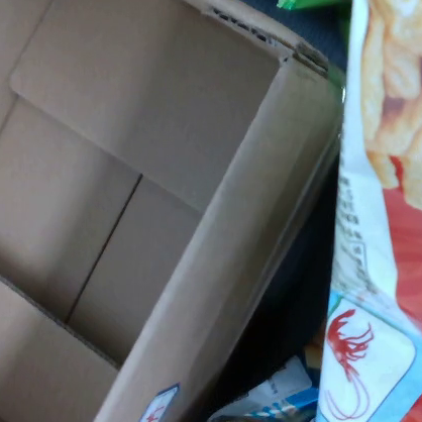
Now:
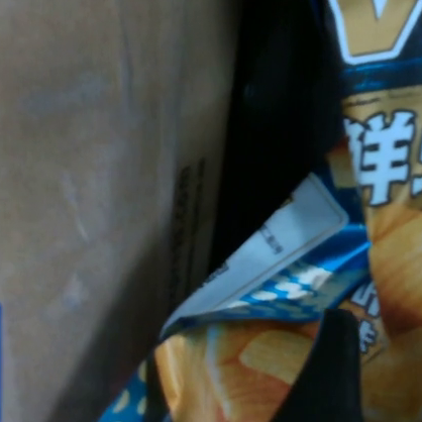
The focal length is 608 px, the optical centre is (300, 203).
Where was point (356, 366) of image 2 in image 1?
on the gripper
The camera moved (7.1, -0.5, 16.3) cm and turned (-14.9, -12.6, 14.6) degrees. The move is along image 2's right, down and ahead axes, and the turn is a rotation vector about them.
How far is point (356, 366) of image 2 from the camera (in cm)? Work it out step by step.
Same point in image 1: it moves with the camera, so can't triangulate
Estimated depth ~ 8.9 cm
